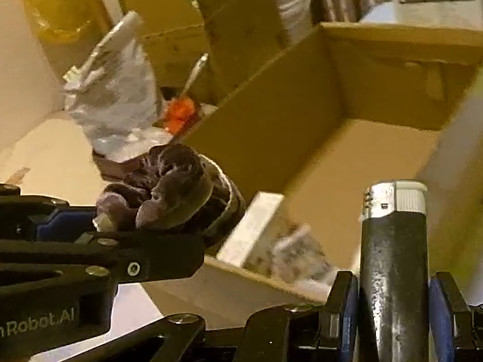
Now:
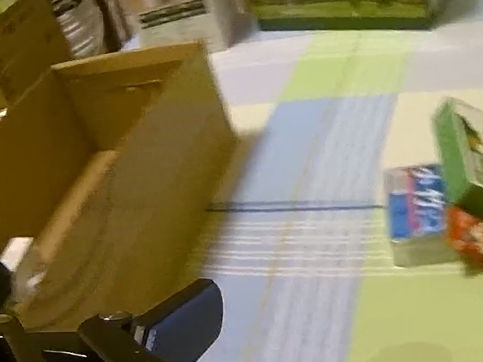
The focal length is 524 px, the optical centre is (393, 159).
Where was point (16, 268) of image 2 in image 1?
[263, 227]
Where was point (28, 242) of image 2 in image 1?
[278, 200]
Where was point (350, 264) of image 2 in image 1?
out of view
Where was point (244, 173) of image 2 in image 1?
out of view
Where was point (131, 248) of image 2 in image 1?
[433, 232]
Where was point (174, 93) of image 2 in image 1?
out of view
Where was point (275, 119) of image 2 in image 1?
out of view
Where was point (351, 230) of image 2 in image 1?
out of view
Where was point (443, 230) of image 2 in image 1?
out of view
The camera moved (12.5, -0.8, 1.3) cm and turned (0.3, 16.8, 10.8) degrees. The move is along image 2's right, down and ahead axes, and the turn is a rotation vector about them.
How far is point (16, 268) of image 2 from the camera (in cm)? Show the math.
Same point in image 1: (263, 227)
Lens distortion: too large to triangulate
Depth by eye ~ 38.6 cm
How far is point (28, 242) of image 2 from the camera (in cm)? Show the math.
Same point in image 1: (278, 200)
Lens distortion: too large to triangulate
Depth by eye ~ 41.0 cm
